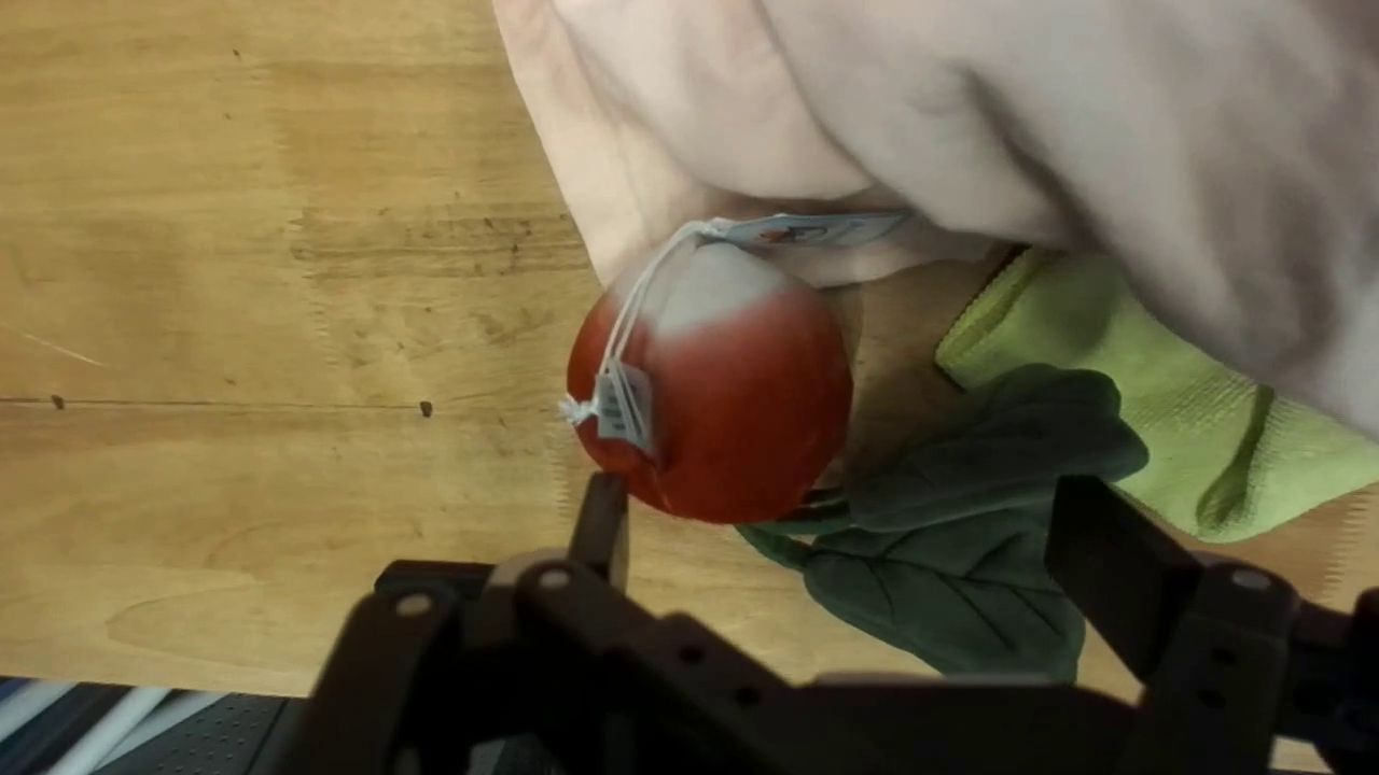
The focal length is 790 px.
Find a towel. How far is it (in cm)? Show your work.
Location: (1256, 459)
Edge pixels: (985, 289), (1307, 509)
Span in pixels = sqrt((1307 - 985)^2 + (509 - 289)^2) = 390 px
Actual span: about 11.6 cm
Distance = focal length * actual span / span in pixels = 790 * 11.6 / 390 = 23.5 cm
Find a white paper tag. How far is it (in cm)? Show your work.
Location: (845, 229)
Edge pixels: (720, 233), (893, 228)
Span in pixels = sqrt((893 - 720)^2 + (233 - 228)^2) = 173 px
Actual span: about 4.8 cm
Distance = focal length * actual span / span in pixels = 790 * 4.8 / 173 = 21.9 cm
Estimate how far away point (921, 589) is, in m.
0.23
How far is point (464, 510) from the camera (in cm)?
30.9
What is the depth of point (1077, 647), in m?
0.22
